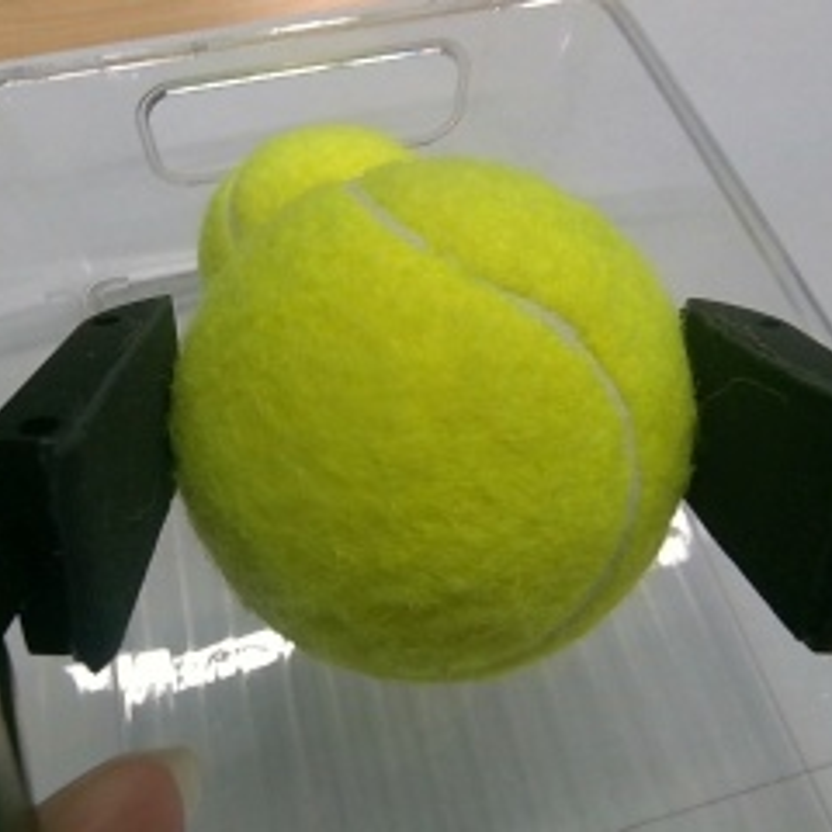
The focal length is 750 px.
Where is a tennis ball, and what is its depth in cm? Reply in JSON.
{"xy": [431, 417], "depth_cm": 8.0}
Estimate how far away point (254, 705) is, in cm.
17.6
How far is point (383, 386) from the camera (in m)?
0.081
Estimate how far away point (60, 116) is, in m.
0.184
